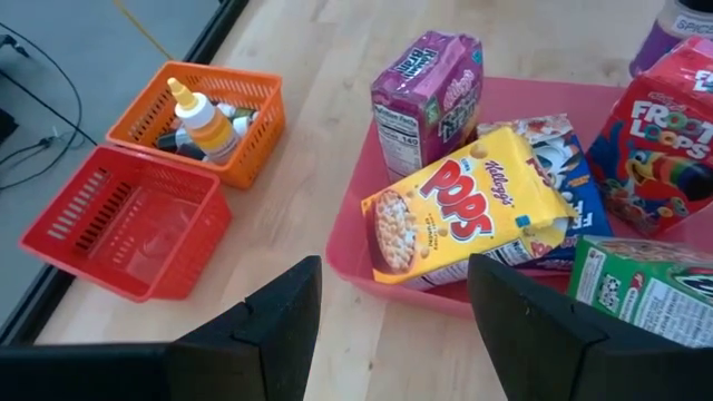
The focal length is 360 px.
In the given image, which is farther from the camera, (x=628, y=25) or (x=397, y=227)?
(x=628, y=25)

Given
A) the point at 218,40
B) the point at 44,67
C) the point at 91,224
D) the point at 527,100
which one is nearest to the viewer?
the point at 527,100

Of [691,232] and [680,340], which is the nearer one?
[680,340]

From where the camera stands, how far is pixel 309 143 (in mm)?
374

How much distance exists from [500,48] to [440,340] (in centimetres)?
31.3

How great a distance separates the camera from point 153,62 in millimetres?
1918

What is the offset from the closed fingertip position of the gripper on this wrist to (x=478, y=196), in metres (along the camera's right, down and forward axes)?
(0.065, -0.024, 0.117)

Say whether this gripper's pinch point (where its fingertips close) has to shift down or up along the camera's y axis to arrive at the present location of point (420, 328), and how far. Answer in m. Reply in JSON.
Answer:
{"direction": "down", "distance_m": 0.073}

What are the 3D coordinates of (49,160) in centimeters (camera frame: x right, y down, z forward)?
(-146.7, -20.6, 168.8)

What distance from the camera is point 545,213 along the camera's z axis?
8.00 inches

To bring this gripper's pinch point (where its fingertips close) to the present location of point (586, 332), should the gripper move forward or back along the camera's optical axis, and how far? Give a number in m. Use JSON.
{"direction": "back", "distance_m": 0.049}

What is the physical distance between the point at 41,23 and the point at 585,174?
10.558 feet

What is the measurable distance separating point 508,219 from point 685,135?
107 mm

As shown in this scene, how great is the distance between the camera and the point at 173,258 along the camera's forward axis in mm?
271

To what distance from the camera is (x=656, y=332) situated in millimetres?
162

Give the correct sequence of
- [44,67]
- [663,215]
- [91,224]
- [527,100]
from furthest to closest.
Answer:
1. [44,67]
2. [91,224]
3. [527,100]
4. [663,215]

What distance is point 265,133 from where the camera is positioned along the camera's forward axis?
1.158ft

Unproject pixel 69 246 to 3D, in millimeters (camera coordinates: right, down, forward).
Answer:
(-270, 39, 333)

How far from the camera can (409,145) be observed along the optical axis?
0.246m

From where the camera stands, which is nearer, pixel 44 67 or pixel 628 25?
pixel 628 25

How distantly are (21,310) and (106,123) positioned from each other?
177.7 cm

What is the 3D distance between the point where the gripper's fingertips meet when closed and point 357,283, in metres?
0.136

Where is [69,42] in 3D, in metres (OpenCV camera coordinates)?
(-1.750, -0.976, 2.155)

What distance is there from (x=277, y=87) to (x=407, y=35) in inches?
7.21

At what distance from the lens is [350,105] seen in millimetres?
390

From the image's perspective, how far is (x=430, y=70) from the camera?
0.737 ft

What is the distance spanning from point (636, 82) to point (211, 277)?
0.339 meters
